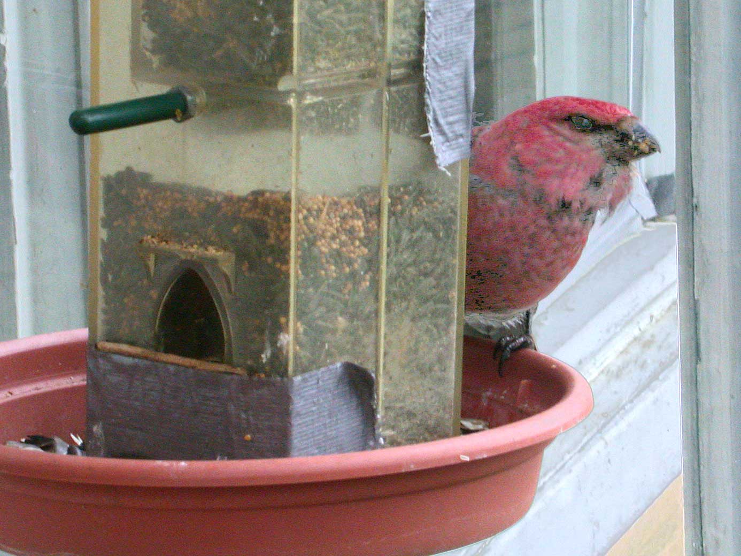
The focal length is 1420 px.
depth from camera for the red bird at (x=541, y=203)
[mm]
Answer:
482mm.
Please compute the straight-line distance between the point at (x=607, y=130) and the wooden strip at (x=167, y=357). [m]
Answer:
0.195m.
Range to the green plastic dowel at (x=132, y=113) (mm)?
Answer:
336mm.
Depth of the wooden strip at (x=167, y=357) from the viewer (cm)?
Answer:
36.5cm.
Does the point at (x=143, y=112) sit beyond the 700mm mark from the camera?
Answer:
Nope.
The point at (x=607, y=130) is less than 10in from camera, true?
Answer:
Nope.
